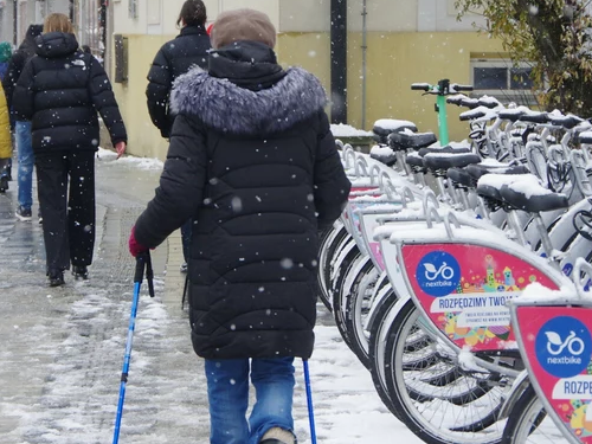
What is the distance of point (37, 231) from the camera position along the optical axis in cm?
1472

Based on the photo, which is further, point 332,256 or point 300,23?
point 300,23

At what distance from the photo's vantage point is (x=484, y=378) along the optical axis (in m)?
6.44

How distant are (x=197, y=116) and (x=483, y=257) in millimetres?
1314

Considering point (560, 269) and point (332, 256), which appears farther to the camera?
point (332, 256)

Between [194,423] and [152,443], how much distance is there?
16.8 inches

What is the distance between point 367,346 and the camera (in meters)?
7.39

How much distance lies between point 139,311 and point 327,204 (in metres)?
4.66

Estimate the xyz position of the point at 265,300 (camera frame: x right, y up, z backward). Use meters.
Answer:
(-0.10, -0.26, -5.66)

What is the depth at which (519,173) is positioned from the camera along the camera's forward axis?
23.7 feet

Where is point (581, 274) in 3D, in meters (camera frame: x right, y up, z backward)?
(1.05, -0.19, -6.17)

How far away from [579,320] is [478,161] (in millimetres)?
2827

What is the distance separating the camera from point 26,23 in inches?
2074

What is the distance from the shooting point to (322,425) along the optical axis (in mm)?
7192

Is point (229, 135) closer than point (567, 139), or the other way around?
point (229, 135)

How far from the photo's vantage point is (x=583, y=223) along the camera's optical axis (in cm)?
690

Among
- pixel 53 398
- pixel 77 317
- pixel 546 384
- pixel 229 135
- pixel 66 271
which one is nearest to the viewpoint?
pixel 546 384

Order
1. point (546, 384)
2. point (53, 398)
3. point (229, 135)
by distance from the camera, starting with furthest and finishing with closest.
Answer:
point (53, 398)
point (229, 135)
point (546, 384)

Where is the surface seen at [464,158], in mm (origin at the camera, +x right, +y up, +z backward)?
(721, 274, -7162)

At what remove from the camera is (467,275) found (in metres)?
6.28

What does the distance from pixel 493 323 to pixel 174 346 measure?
3.25 m

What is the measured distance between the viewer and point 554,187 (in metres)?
7.44

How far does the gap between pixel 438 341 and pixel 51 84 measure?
5672 millimetres
